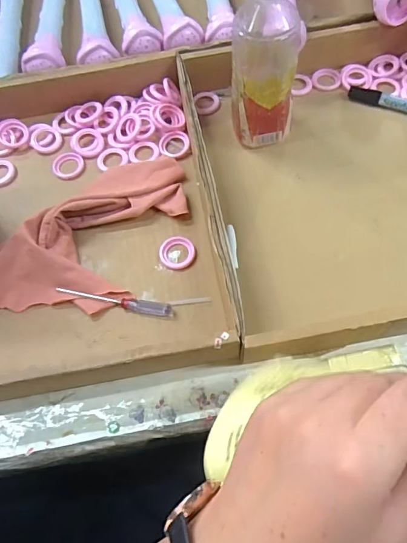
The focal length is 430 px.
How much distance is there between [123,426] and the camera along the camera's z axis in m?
0.387

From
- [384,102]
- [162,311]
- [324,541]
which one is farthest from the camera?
[384,102]

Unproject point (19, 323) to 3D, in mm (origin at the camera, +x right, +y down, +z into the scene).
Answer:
(-185, 53, 431)

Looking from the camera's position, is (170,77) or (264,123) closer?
(264,123)

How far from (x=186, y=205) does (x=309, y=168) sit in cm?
15.3

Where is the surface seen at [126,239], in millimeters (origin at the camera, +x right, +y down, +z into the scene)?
(-84, -35, 469)

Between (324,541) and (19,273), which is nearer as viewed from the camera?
(324,541)

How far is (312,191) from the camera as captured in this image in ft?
1.597

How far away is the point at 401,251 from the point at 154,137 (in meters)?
0.314

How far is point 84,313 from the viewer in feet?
1.418

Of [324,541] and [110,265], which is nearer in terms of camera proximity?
[324,541]

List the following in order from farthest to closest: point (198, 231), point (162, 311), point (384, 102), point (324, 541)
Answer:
1. point (384, 102)
2. point (198, 231)
3. point (162, 311)
4. point (324, 541)

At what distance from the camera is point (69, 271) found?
1.429 feet

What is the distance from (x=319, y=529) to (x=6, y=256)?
38.0cm

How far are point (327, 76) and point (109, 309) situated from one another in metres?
0.405

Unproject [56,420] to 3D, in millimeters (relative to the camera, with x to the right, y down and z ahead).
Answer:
(-136, 137, 395)

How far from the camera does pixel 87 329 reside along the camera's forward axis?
0.426 m

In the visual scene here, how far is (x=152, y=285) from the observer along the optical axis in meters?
0.441

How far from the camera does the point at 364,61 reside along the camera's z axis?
0.563 metres

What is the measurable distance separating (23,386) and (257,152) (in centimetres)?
35.6

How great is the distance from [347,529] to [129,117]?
48.1 cm

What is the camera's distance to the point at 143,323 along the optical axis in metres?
0.427

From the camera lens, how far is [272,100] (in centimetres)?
45.1
